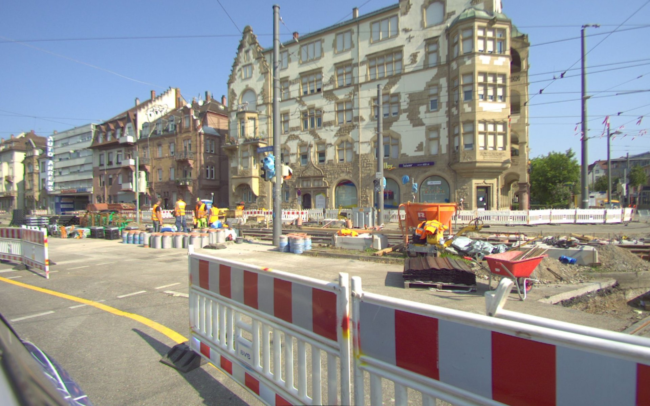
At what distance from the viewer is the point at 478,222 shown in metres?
8.00

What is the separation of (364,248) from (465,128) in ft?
65.7

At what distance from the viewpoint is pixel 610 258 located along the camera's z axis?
7328 millimetres

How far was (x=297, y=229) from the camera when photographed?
72.8 feet

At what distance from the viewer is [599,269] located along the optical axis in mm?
7032

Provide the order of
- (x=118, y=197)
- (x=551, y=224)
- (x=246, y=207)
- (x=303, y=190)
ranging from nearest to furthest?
1. (x=551, y=224)
2. (x=303, y=190)
3. (x=246, y=207)
4. (x=118, y=197)

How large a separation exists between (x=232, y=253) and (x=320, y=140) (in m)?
24.1

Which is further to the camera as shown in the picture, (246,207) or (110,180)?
(110,180)

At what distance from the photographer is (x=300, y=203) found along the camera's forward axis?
1267 inches

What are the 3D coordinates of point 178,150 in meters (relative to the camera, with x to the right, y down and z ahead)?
(-19.54, -6.96, 46.71)

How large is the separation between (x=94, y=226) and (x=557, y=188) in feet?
191

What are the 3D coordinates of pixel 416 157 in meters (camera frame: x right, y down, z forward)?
(8.25, -3.69, 28.95)

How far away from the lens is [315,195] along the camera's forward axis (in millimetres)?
34628

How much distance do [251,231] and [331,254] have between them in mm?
14803

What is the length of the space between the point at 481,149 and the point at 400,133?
685 cm

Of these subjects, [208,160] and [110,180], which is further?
[110,180]

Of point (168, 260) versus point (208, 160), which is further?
point (208, 160)

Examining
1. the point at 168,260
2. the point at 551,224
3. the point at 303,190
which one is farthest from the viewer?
the point at 303,190

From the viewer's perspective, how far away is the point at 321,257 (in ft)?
32.5

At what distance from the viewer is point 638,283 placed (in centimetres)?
669

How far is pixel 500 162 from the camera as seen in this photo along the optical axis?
2578cm

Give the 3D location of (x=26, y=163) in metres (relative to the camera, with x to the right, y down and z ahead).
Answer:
(-65.22, -8.27, 75.18)

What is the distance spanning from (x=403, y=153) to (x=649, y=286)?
23.6 metres
